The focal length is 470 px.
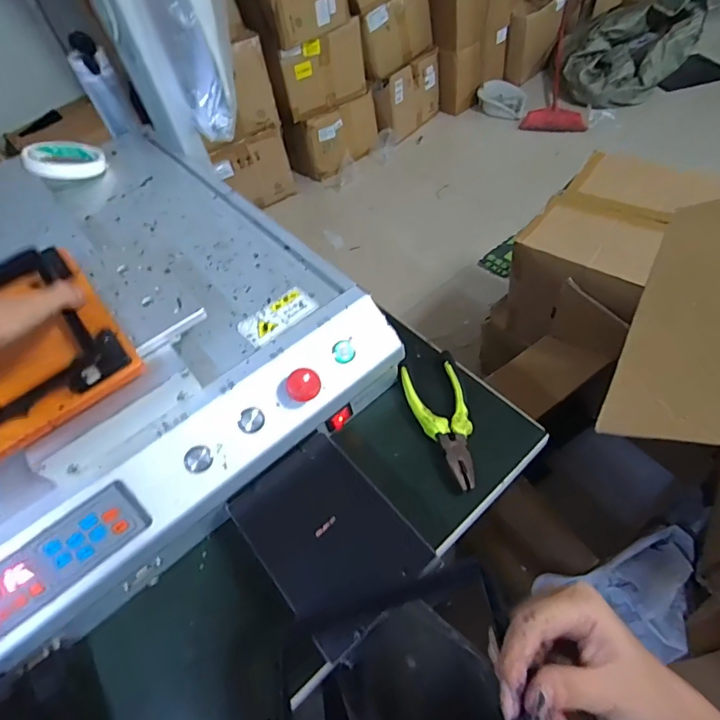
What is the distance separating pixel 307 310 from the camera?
44.3 cm

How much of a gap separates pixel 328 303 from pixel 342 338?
3.8 centimetres

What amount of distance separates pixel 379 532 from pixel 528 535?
1.389 ft

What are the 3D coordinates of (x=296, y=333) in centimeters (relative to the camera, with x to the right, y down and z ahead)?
(-5.6, -2.5, 42.6)

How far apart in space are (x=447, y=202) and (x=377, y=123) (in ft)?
1.879

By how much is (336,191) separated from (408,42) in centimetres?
76.5

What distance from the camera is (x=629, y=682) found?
244mm

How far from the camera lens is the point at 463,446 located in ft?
1.476

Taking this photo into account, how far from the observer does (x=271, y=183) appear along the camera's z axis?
6.601 ft

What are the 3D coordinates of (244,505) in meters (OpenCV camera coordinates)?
(-0.096, 0.121, 0.413)

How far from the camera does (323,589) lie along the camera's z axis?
0.364 metres

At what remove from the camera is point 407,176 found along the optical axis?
2.090 meters

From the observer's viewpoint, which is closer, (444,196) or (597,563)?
(597,563)

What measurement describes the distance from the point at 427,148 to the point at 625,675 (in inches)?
90.53

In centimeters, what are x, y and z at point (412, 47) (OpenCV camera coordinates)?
(24.6, -145.1, 207.1)

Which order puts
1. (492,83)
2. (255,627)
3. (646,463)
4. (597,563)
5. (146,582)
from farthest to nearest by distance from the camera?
(492,83) > (646,463) > (597,563) > (146,582) > (255,627)

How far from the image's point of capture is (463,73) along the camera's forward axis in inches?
87.81

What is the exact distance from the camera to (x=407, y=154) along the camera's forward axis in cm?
217.7

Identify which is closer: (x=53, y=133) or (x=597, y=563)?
(x=597, y=563)

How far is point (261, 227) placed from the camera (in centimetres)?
53.6

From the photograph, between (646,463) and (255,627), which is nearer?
(255,627)

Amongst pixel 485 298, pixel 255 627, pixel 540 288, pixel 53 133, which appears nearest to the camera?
pixel 255 627

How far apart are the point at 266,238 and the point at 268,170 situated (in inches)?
64.08
